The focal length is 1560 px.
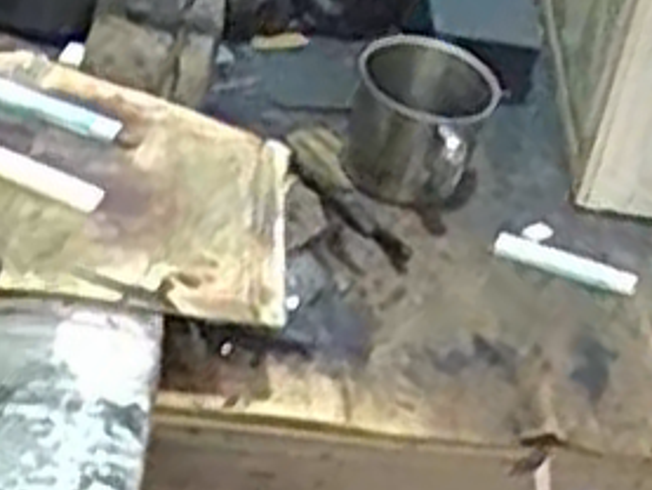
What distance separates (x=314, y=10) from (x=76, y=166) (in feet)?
0.897

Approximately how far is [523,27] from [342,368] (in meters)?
0.315

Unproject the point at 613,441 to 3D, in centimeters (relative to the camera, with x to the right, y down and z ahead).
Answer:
(14.3, 9.8, 79.9)

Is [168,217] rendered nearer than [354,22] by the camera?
Yes

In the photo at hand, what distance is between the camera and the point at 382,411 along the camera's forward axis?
0.781 m

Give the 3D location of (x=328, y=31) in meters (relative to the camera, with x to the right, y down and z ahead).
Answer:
(0.002, -0.139, 1.014)

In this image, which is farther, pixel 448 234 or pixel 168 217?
pixel 448 234

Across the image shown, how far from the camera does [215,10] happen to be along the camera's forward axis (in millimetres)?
986

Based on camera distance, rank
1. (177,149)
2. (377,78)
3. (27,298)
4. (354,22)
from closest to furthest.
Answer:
(27,298) → (177,149) → (377,78) → (354,22)

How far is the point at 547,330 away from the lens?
33.55 inches

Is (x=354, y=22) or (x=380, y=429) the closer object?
(x=380, y=429)

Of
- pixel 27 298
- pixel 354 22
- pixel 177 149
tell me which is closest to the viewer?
pixel 27 298

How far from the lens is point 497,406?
0.810 m

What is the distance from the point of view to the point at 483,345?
0.837 metres

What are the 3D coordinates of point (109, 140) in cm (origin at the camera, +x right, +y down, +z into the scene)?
(-11.5, -5.5, 81.8)

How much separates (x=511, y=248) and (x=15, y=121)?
29.0cm

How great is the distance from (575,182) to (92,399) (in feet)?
1.246

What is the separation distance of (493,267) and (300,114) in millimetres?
162

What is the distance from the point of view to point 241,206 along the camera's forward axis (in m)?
0.808

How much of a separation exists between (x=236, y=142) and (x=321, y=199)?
0.076 metres

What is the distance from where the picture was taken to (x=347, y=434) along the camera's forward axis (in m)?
0.776

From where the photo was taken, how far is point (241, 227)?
79.8 centimetres

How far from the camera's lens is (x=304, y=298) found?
33.23 inches
